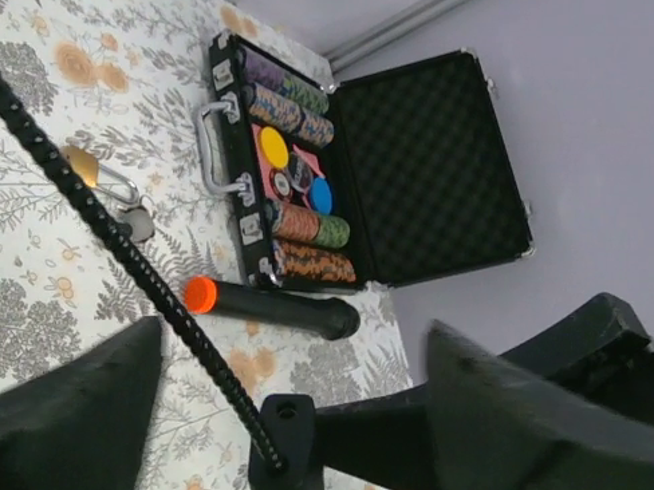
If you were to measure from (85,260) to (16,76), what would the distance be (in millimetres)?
152

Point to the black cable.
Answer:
[60,176]

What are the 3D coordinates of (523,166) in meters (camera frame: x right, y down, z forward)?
(0.271, -0.108, 0.816)

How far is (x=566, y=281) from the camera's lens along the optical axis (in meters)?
0.78

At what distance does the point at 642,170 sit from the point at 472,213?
0.22 metres

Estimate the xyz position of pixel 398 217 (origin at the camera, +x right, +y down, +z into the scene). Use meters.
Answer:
(0.094, -0.036, 0.774)

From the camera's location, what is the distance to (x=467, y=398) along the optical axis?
11.1cm

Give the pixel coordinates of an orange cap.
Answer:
(200, 295)

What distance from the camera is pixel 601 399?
0.591 feet

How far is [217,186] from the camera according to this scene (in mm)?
583

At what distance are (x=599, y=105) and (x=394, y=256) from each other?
1.093 feet

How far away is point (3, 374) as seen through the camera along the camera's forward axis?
1.166ft

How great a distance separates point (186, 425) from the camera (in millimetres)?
470

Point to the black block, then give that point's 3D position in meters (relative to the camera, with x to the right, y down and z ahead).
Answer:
[288,453], at (-0.011, 0.061, 0.167)

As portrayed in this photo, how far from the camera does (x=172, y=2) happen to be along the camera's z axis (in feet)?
2.09

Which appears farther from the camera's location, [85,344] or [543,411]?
[85,344]

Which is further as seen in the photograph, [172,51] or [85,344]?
[172,51]

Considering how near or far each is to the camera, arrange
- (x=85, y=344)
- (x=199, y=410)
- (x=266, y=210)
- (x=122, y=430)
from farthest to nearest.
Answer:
(x=266, y=210)
(x=199, y=410)
(x=85, y=344)
(x=122, y=430)

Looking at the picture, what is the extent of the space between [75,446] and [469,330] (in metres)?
0.80

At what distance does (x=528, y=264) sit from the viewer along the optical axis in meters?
0.81
